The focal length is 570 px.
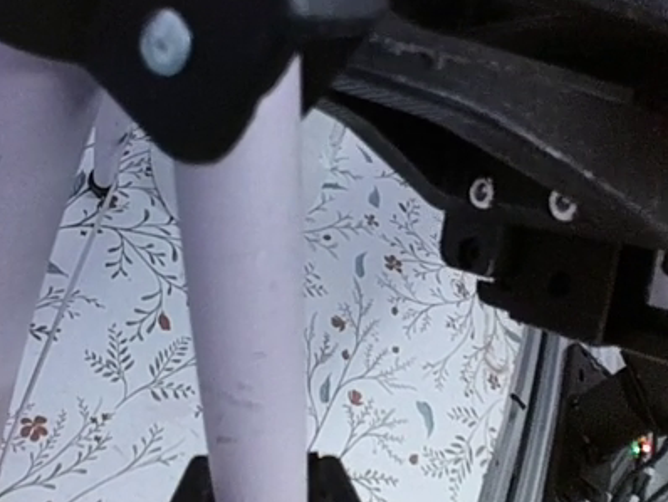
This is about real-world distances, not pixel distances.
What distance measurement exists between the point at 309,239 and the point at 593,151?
36.2 centimetres

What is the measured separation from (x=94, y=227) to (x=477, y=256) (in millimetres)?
269

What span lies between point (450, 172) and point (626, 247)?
4.2 centimetres

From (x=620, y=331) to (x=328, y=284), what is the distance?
311 millimetres

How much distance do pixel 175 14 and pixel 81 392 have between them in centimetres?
26.7

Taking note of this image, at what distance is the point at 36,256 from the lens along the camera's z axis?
0.08m

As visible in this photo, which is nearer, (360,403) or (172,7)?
(172,7)

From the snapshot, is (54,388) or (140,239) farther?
(140,239)

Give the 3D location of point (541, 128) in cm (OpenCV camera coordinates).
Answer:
(3.0, -1.7, 7.7)

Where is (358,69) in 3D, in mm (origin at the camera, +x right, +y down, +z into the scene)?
(4, -24, 75)

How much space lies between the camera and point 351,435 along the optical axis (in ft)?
1.13

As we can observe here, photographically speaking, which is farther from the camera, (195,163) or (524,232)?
(524,232)

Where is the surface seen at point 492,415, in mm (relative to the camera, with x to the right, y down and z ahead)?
(124, 128, 423)

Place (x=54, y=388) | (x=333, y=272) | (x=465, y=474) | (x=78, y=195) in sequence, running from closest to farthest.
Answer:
1. (x=54, y=388)
2. (x=78, y=195)
3. (x=465, y=474)
4. (x=333, y=272)

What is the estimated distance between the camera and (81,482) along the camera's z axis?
0.24m

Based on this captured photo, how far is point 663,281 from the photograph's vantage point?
10.4cm

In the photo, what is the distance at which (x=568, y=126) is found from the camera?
7.7 centimetres

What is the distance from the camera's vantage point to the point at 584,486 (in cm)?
41.7

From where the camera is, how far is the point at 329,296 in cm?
41.0

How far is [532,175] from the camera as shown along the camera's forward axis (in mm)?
85

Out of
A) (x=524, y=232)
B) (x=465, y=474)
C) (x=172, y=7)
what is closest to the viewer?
(x=172, y=7)

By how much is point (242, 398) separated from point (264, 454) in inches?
0.41

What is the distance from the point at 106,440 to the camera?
0.846 feet
